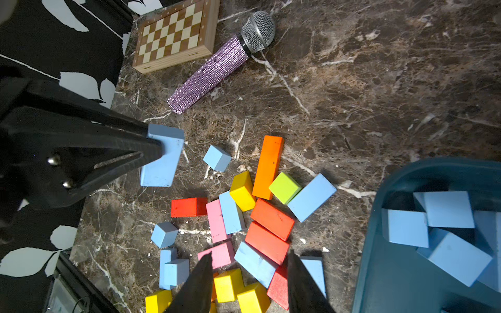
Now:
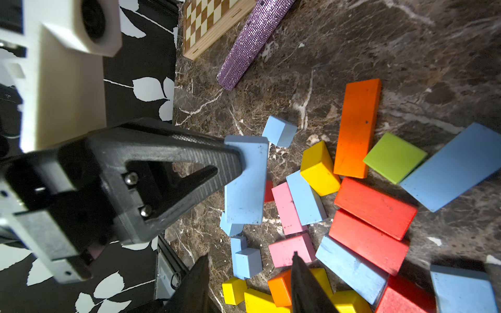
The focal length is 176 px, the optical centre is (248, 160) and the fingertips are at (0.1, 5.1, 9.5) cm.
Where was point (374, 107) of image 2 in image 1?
[278, 154]
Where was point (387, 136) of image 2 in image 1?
[282, 173]
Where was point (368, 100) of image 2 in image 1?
[275, 149]
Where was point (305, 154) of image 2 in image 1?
[234, 178]
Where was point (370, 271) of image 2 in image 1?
[267, 264]
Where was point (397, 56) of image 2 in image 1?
[292, 125]
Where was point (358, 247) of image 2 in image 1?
[262, 248]
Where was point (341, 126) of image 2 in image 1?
[259, 162]
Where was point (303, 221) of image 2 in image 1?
[228, 230]
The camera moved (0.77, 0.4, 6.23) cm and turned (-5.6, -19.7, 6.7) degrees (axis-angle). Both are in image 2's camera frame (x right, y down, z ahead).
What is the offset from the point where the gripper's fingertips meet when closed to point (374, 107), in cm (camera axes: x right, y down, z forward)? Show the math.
Match in image 1: (278, 154)
Lens distortion: small
Without the rotation = (278, 154) rotated by (5.6, 19.7, -6.7) degrees = (345, 127)
Parallax in x = 345 - 374 = -29 px
Pixels from centre = 345 - 248 = 97 px
Depth = (focal length * move right - pixels from centre * move ahead) / parallax = (176 * 0.77 - 97 * 6.23) / (-29) = (135.52 - 604.31) / (-29) = -468.79 / (-29) = 16.2 cm
Right of the camera ~ 11.7 cm
Down from the camera ~ -4.6 cm
From the fingertips = (right, down, depth) - fingertips = (11.7, -4.6, 16.2) - (0.1, 5.1, 9.5) = (11.6, -9.7, 6.7) cm
Between the fingers? no
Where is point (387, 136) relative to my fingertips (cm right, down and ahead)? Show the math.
Match in image 1: (282, 173)
Lens distortion: small
Without the rotation = (282, 173) rotated by (5.6, 19.7, -6.7) degrees = (352, 148)
Parallax in x = 352 - 387 = -35 px
Pixels from centre = 352 - 248 = 104 px
Depth = (focal length * move right - pixels from centre * move ahead) / parallax = (176 * 0.77 - 104 * 6.23) / (-35) = (135.52 - 647.92) / (-35) = -512.4 / (-35) = 14.6 cm
Right of the camera = (x - centre x) * depth / focal length = (387 - 248) * 14.6 / 176 = 11.5 cm
Down from the camera = (y - centre y) * depth / focal length = (136 - 160) * 14.6 / 176 = -2.0 cm
From the fingertips = (right, down, depth) - fingertips = (11.5, -2.0, 14.6) - (0.1, 5.1, 9.5) = (11.4, -7.1, 5.1) cm
Between the fingers? no
